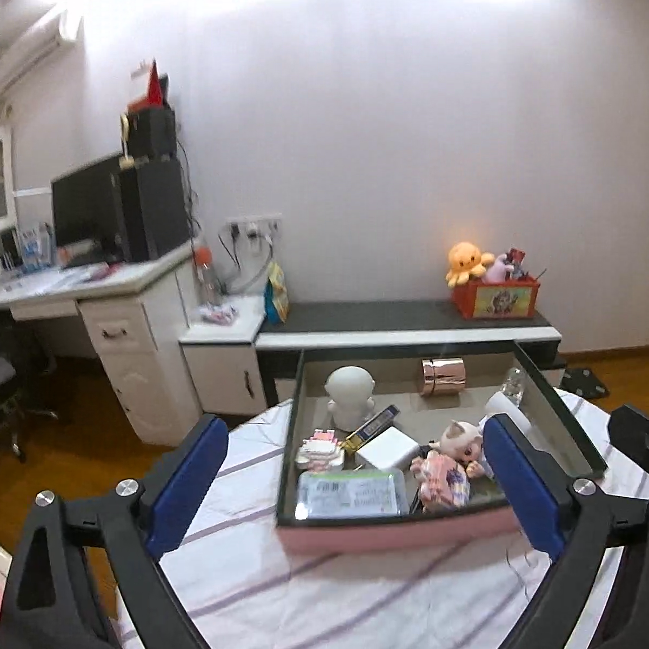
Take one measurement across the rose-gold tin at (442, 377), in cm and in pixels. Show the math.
Actual size ≈ 4.3 cm
Edges: (441, 358), (443, 395)
Size in the image = √((443 - 441)² + (395 - 358)²) = 37 px
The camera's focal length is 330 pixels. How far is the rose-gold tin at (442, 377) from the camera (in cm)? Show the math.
Distance = focal length · actual size / size in the image = 330 · 4.3 / 37 = 38.4 cm
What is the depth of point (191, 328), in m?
1.148
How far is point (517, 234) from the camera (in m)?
1.282
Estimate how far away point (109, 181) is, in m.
1.004
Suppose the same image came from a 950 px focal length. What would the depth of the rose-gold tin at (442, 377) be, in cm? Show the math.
Distance = focal length · actual size / size in the image = 950 · 4.3 / 37 = 110.4 cm
